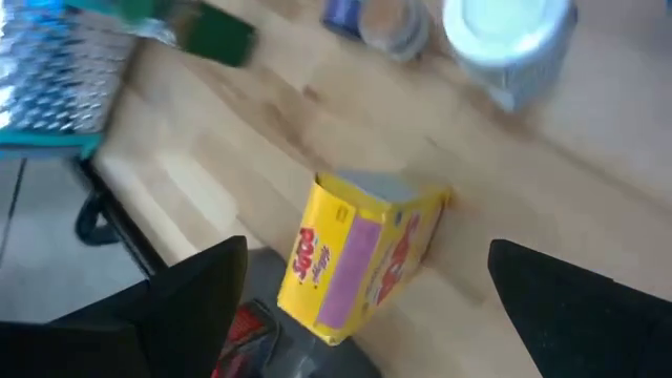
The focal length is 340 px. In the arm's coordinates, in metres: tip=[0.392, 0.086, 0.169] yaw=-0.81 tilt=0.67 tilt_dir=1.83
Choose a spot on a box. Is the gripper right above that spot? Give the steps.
Box: pixel (361, 252)
Spot straight below the gripper: (482, 210)
Error right in the picture ~ -0.022 m
Error up in the picture ~ -0.009 m
Picture right, in the arm's axes = (cos(yaw), sin(yaw)) = (cos(-0.81), sin(-0.81)) = (0.689, -0.724)
Picture up, in the arm's axes = (-sin(yaw), cos(yaw)) = (0.724, 0.689)
Move = error right * picture right + error up * picture up = -0.022 * (0.689, -0.724) + (-0.009) * (0.724, 0.689) = (-0.022, 0.010) m
Target = tip + move = (0.392, 0.086) + (-0.022, 0.010) = (0.370, 0.096) m
Length of the move = sqrt((-0.022)**2 + 0.010**2) = 0.024 m
Lined up (within 0.02 m)? 0.024 >= 0.02, so no
